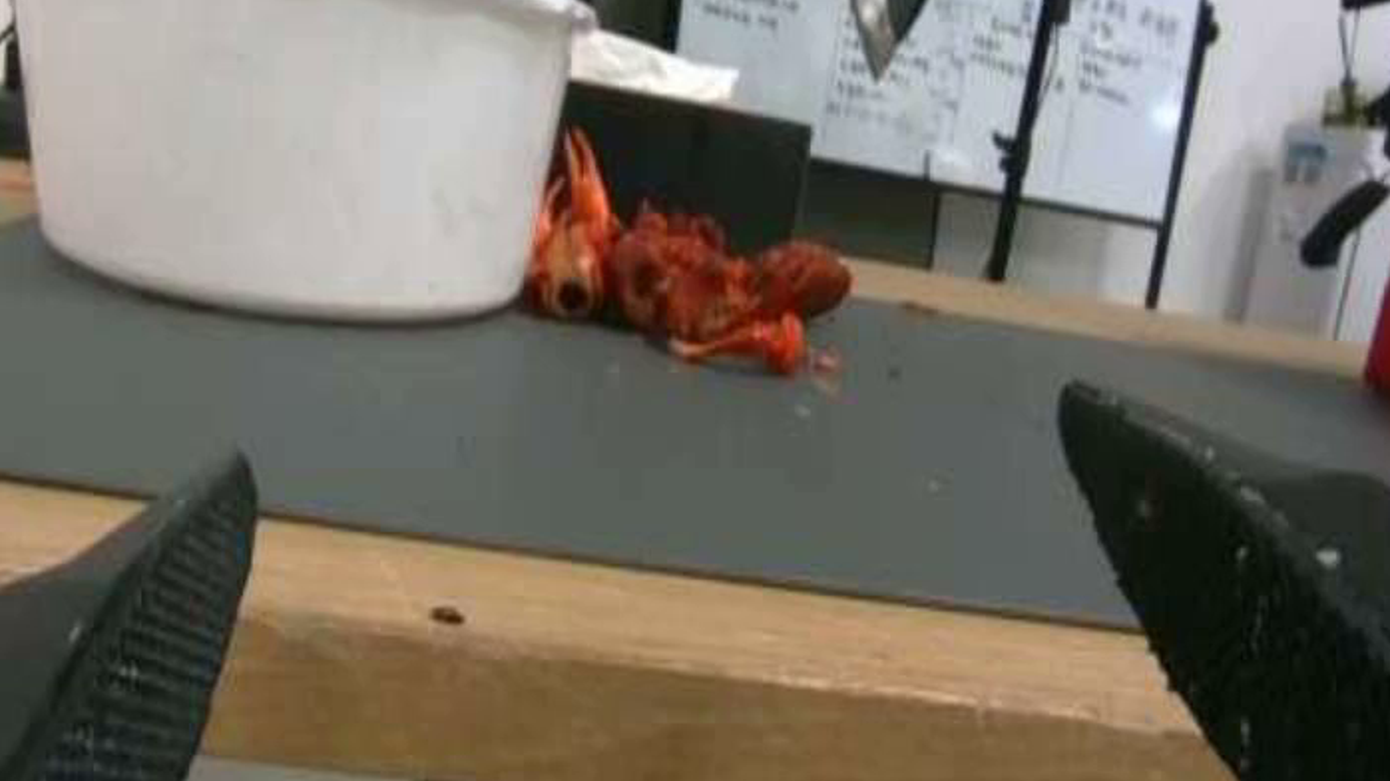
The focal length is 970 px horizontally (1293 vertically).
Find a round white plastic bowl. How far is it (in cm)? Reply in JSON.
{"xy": [289, 120], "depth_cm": 30.0}
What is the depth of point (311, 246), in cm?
31.5
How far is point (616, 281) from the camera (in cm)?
39.0
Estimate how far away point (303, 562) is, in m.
0.180
